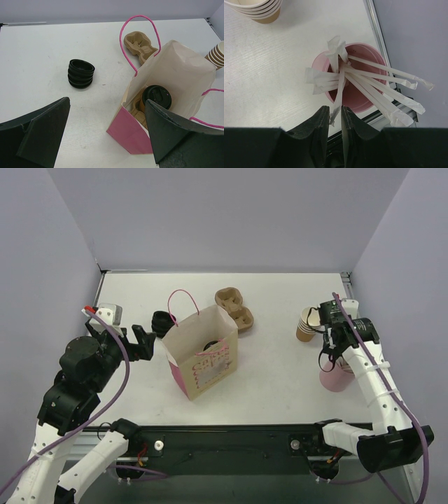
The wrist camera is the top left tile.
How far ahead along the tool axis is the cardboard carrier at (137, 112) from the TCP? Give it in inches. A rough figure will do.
~6 in.
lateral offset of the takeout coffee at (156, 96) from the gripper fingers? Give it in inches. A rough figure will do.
5 in to the right.
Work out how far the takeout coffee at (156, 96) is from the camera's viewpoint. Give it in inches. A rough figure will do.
~16 in.
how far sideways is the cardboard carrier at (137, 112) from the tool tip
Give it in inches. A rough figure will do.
4 in to the right.
